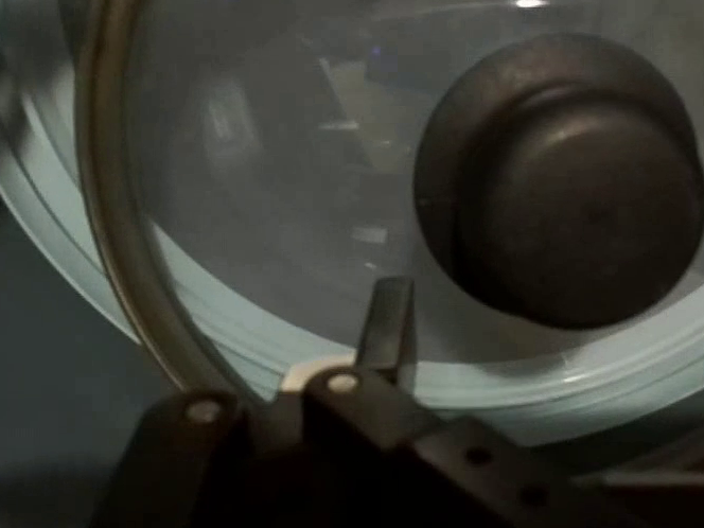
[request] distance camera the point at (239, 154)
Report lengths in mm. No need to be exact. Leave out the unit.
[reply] 175
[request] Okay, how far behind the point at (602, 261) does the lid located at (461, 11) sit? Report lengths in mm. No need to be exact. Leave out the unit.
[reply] 26
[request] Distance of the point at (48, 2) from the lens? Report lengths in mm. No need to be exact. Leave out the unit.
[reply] 164
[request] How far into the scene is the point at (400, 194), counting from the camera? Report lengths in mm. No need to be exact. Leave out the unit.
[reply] 176
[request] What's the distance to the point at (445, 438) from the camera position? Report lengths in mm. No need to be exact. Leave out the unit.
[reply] 95
